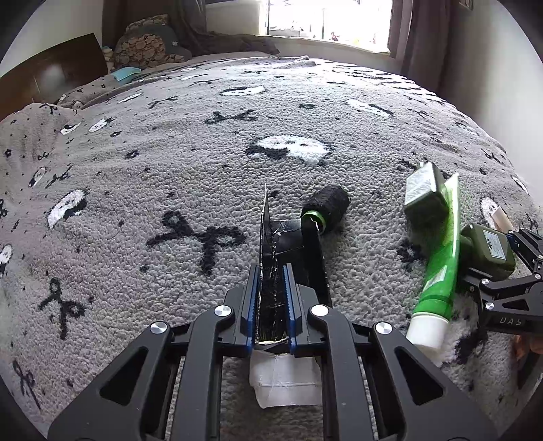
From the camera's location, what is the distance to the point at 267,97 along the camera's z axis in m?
0.342

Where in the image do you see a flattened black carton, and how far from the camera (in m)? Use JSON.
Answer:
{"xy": [271, 267], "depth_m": 0.117}

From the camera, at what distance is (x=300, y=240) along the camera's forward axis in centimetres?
12.8

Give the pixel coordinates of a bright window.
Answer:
(322, 17)

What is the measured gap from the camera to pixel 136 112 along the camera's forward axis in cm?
35.4

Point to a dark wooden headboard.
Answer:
[47,78]

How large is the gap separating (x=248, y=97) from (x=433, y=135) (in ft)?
1.197

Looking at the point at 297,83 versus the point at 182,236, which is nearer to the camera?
the point at 182,236

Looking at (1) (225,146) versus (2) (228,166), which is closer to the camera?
(2) (228,166)

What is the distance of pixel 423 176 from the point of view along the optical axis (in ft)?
0.516

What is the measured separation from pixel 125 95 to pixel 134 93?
1.48 inches

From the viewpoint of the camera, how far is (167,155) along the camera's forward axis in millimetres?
231

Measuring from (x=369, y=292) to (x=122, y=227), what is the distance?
0.213 m

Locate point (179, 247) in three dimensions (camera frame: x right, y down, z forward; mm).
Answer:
(-71, 22, 149)

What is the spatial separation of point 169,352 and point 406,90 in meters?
0.890

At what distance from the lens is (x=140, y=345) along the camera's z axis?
5.1 centimetres

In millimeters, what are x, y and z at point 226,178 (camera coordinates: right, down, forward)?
(-44, -39, 198)

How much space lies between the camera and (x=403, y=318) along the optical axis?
4.29 inches

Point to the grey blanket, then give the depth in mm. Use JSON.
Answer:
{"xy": [169, 169], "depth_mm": 210}

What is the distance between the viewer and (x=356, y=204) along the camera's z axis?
6.90 inches

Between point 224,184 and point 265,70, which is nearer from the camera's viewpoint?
point 224,184
